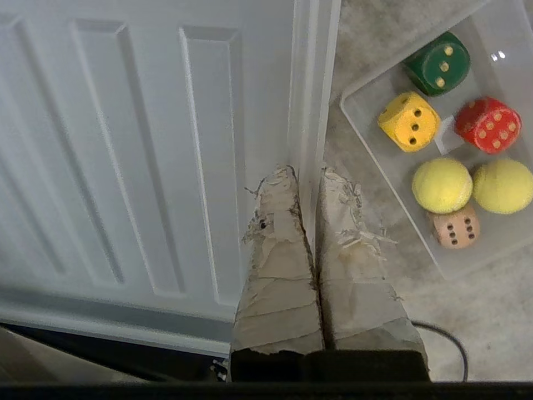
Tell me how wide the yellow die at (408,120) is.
6.0 centimetres
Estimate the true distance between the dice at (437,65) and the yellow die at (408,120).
5.8 centimetres
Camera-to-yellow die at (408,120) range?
37.0 centimetres
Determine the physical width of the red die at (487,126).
6.5 centimetres
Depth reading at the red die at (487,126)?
38.0 centimetres
